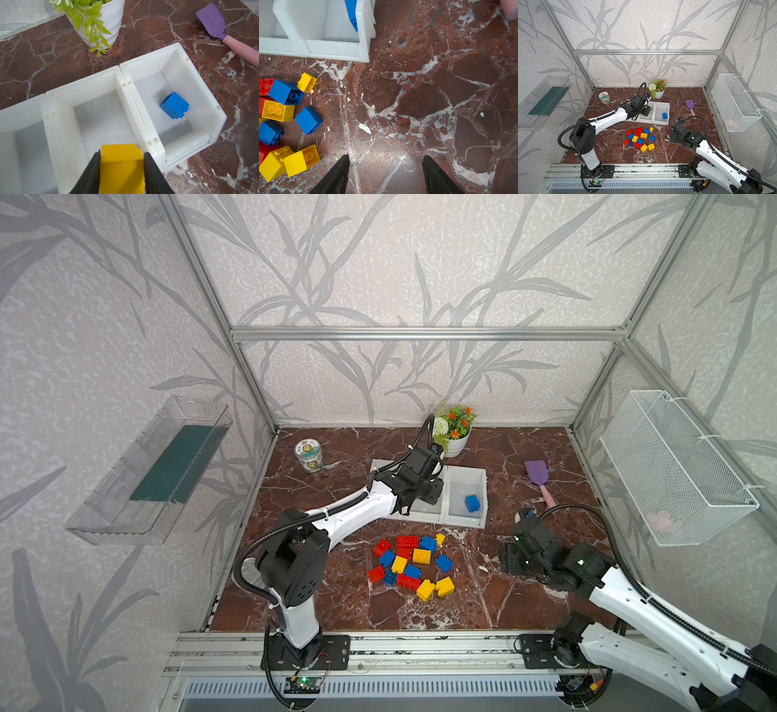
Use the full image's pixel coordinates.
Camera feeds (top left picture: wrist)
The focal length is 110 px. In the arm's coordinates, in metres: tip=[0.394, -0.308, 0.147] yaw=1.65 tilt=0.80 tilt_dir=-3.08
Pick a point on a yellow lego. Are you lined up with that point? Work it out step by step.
Yellow lego: at (121, 168)
Spot straight below the gripper: (121, 159)
Offset right in the picture: about 0.000 m
Offset up in the picture: about -0.006 m
Picture right, in the arm's axes = (cos(yaw), sin(yaw)) = (cos(1.65), sin(1.65)) = (-0.079, 0.997)
Picture up, in the arm's axes = (-sin(yaw), cos(yaw)) = (-0.997, -0.079)
Move = offset right * picture right + offset up * picture up = 0.000 * (-0.079, 0.997) + (-0.006) * (-0.997, -0.079) = (0.006, 0.000) m
Goal = tip + move = (0.394, -0.308) + (0.006, 0.000) = (0.400, -0.308) m
Length of the move = sqrt(0.006^2 + 0.000^2) = 0.006 m
Lined up (within 0.02 m)? 0.006 < 0.02, so yes
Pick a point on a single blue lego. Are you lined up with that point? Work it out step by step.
Single blue lego: at (175, 106)
Spot straight below the gripper: (121, 159)
Offset right in the picture: about 0.107 m
Offset up in the picture: about 0.071 m
Picture right, in the arm's axes = (cos(yaw), sin(yaw)) = (cos(1.65), sin(1.65)) = (-0.079, 0.997)
Picture up, in the arm's axes = (-sin(yaw), cos(yaw)) = (-0.997, -0.079)
Move = offset right * picture right + offset up * picture up = 0.107 * (-0.079, 0.997) + 0.071 * (-0.997, -0.079) = (-0.079, 0.101) m
Goal = tip + move = (0.394, -0.308) + (-0.079, 0.101) = (0.315, -0.207) m
Length of the move = sqrt((-0.079)^2 + 0.101^2) = 0.128 m
Lined up (within 0.02 m)? 0.128 >= 0.02, so no
